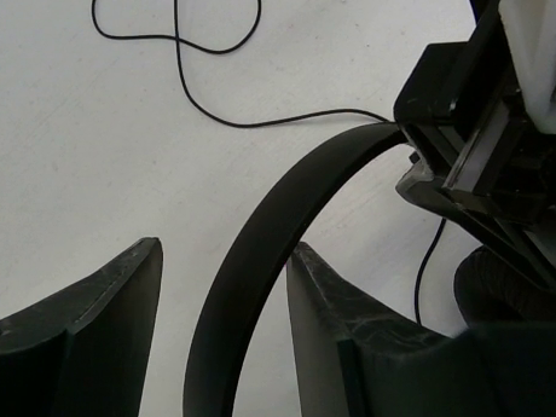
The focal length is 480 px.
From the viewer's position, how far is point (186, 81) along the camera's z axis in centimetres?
35.6

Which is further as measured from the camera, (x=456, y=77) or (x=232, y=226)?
(x=232, y=226)

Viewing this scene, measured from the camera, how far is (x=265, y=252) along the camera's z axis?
0.13 meters

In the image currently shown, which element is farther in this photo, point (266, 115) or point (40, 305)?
point (266, 115)

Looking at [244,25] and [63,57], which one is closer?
[244,25]

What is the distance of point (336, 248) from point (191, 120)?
14.3 cm

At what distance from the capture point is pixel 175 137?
0.35 m

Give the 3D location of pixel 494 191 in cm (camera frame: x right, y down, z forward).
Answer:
(4.1, -0.3, 9.3)

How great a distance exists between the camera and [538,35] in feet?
0.27

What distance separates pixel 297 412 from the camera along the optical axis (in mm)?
314

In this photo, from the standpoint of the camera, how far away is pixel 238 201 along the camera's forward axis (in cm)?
33.8

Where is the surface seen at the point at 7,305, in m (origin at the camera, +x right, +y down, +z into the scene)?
(-0.220, 0.079, 0.369)

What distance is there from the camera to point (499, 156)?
3.71 inches

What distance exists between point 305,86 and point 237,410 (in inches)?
8.99

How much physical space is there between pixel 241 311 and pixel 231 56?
0.877 ft

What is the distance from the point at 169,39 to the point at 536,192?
0.33 m

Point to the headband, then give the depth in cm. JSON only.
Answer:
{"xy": [266, 248], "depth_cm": 12.9}

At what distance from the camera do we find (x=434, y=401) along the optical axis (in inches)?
1.81

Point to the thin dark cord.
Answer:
(181, 38)
